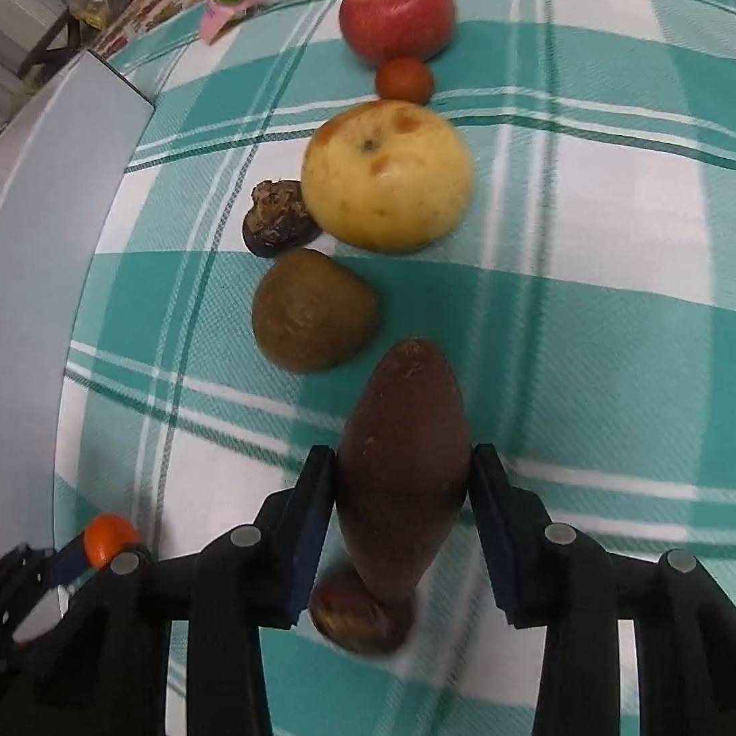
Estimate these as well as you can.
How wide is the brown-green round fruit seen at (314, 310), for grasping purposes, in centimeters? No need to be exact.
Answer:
5 centimeters
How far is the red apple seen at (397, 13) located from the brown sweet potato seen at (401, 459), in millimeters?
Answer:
210 millimeters
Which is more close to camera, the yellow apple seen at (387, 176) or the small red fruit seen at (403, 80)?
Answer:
the yellow apple
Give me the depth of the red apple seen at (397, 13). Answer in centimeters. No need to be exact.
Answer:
16 centimeters
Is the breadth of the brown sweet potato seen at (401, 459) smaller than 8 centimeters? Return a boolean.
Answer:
true
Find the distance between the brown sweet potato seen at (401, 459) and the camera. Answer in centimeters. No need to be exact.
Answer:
10 centimeters
